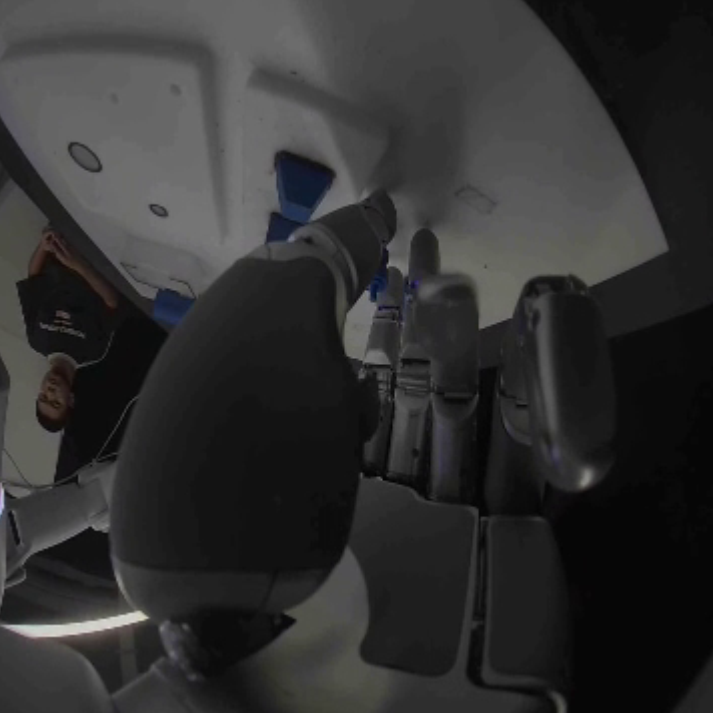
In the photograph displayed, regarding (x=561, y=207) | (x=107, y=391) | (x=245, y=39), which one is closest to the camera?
(x=245, y=39)

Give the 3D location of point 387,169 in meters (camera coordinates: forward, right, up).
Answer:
(0.102, 0.014, 0.062)

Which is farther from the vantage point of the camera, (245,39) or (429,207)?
(429,207)

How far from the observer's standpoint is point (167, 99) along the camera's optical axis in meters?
0.063

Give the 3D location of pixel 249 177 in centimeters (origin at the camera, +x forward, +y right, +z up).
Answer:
(10.1, -4.6, 6.1)

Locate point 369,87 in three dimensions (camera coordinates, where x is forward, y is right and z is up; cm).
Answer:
(7.0, 0.6, 6.9)

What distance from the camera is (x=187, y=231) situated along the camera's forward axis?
0.466 ft

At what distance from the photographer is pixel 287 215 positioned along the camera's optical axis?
0.096 meters

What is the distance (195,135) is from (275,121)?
0.036 m

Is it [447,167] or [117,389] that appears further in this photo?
[117,389]

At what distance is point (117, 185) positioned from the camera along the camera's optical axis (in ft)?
0.336

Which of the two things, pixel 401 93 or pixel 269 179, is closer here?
pixel 401 93

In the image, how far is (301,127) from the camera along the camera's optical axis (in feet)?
0.256

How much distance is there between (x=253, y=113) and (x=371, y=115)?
0.136 feet

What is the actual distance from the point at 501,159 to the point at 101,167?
0.194 metres

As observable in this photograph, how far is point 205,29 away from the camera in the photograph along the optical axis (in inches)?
1.97

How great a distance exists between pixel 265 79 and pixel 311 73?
16mm

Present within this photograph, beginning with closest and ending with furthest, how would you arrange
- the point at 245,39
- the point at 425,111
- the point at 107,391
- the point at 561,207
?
the point at 245,39 < the point at 425,111 < the point at 561,207 < the point at 107,391

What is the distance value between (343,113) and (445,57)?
37 millimetres

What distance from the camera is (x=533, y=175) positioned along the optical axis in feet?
0.290

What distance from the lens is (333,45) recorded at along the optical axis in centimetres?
5.9

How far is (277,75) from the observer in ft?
0.221

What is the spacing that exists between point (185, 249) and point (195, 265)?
0.045ft
